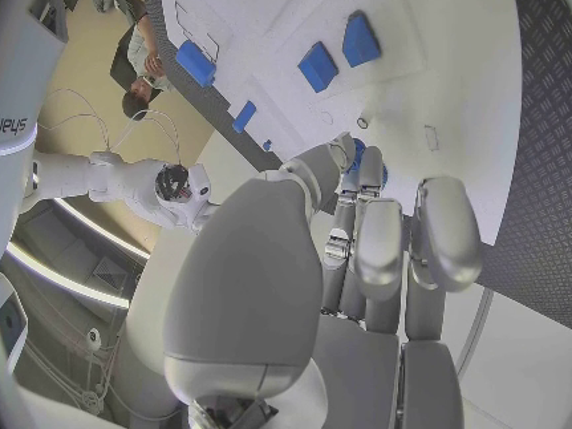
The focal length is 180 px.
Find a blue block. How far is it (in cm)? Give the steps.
Location: (317, 65)
Edges: (308, 52), (329, 82)
Span in the image = √((329 − 308)² + (82 − 52)²) = 37 px
Real span ≈ 2.1 cm
Depth = focal length × real span / span in the image = 180 × 2.1 / 37 = 10.2 cm
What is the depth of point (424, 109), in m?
0.095
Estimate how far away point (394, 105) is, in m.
0.110
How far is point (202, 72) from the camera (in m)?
0.208
